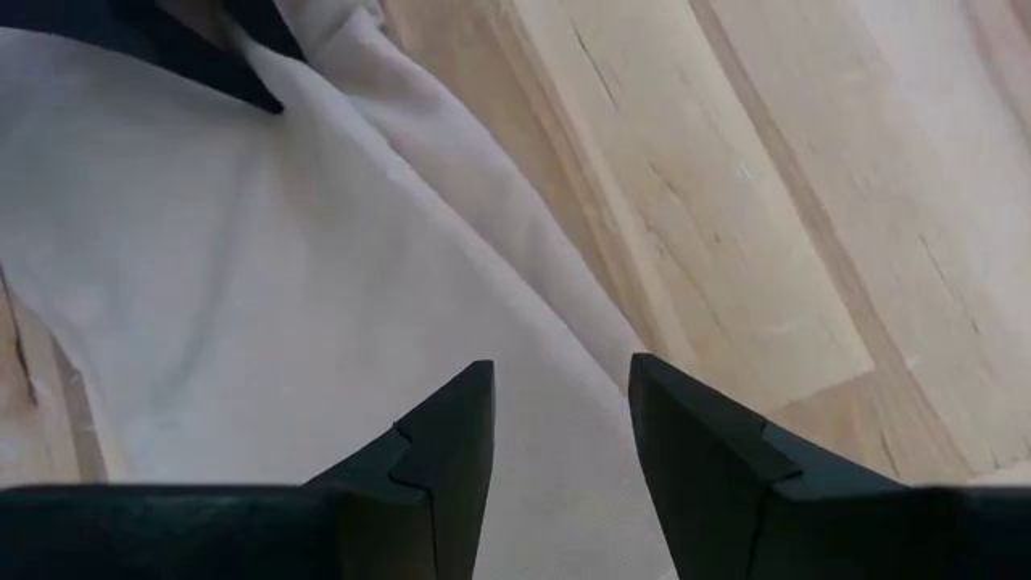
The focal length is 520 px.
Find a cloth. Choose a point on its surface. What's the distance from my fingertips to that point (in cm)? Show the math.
Where the fingertips would meet: at (568, 387), depth ≈ 11.0 cm
Cloth: at (269, 266), depth ≈ 16.1 cm
Forward = object depth - fingertip depth = 16.1 - 11.0 = 5.1 cm
Right of the fingertips ≈ -8.8 cm
Down from the fingertips ≈ -2.8 cm
Straight-line distance = sqrt(forward^2 + right^2 + down^2) = sqrt(5.1^2 + (-8.8)^2 + (-2.8)^2) = 10.5 cm
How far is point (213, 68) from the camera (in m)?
0.143
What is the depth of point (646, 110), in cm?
15.8
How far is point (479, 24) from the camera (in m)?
0.168
